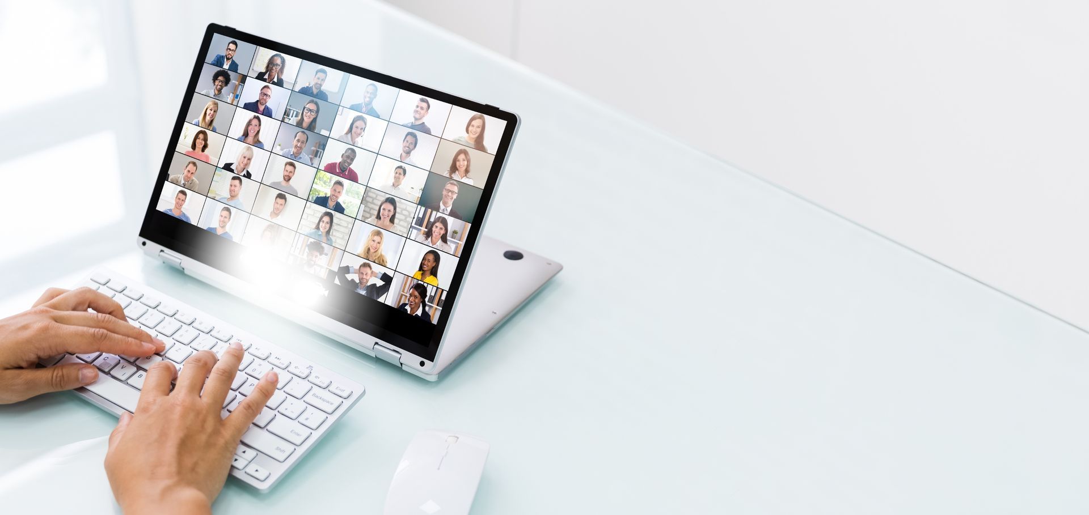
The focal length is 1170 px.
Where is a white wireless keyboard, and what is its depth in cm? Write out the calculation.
Location: (199, 332)
Endpoints: (80, 284), (328, 430)
Apparent size = √((328 - 80)² + (430 - 284)²) = 288 px
True size ≈ 24.0 cm
Depth = focal length × true size / apparent size = 1170 × 24.0 / 288 = 97.5 cm
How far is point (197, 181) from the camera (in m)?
1.10
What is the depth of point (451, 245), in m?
1.00
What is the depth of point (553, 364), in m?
1.04
